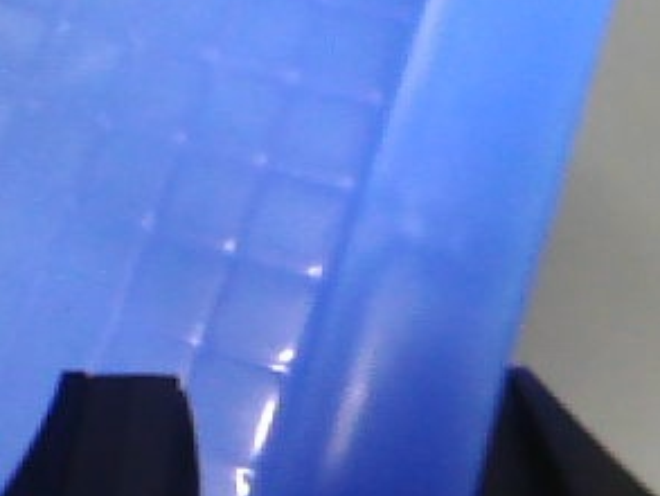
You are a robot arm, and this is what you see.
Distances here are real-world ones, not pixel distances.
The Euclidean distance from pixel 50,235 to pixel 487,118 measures 0.172 m.
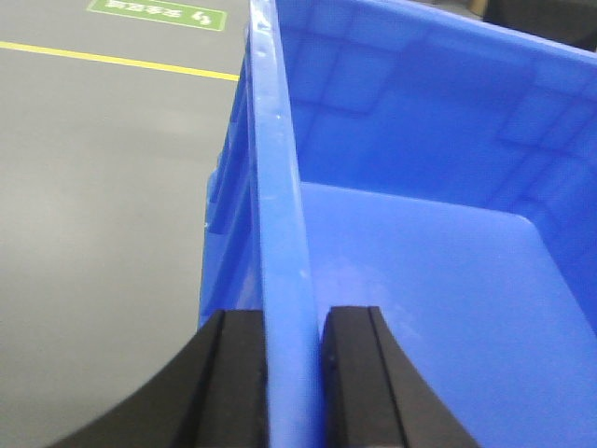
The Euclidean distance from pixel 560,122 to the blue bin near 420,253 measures 0.153 m.
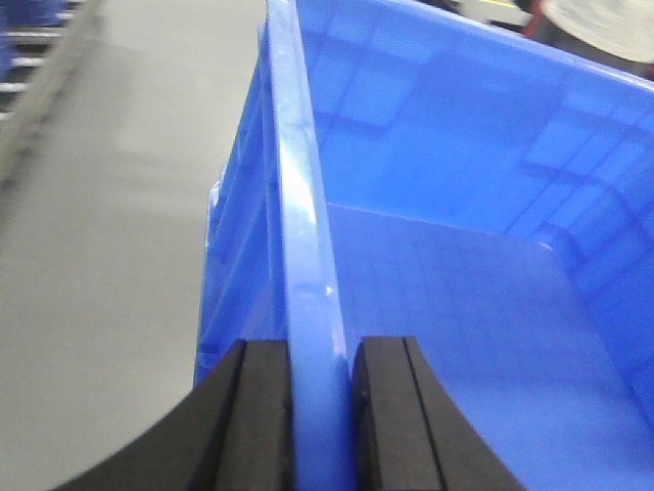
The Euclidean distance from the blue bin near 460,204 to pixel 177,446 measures 0.359 m.
